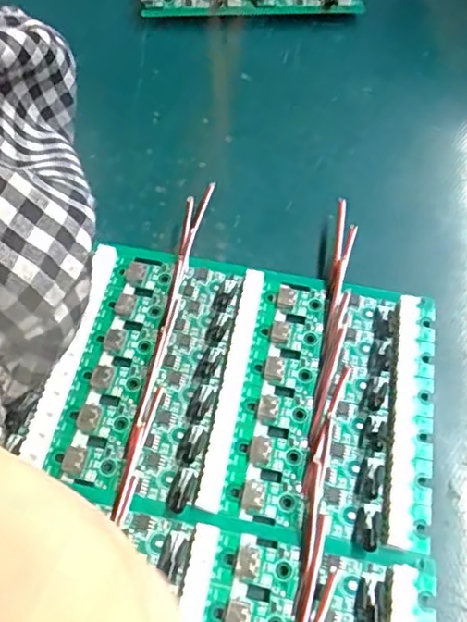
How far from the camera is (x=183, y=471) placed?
8.27 inches

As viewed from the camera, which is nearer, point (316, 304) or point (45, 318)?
point (45, 318)

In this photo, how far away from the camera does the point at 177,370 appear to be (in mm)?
230

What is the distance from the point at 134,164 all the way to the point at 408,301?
0.466 ft

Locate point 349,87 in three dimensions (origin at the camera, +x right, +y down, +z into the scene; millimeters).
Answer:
(61, -118, 317)

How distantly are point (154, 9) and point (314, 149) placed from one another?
0.126 meters

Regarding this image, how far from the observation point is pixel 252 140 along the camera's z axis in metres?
0.297

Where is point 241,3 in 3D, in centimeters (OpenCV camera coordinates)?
(0.5, -17.4, 33.8)

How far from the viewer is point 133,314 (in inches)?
9.49

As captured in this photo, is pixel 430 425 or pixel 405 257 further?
pixel 405 257

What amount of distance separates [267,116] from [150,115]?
6.0 centimetres

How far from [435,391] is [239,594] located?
10.2 centimetres

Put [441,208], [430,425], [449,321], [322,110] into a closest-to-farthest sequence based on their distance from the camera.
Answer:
[430,425], [449,321], [441,208], [322,110]

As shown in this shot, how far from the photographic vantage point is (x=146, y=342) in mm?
236

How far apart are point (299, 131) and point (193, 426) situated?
161 millimetres

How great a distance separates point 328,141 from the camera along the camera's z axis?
11.77 inches

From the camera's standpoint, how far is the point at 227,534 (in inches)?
7.84

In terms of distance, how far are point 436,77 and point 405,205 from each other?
10.1cm

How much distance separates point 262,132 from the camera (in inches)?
11.77

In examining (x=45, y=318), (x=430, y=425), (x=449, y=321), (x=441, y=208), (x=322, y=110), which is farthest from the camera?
(x=322, y=110)

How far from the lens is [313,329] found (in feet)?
0.785

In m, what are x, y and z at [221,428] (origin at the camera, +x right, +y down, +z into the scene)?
(-0.004, 0.042, 0.216)

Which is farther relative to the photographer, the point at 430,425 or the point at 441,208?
the point at 441,208
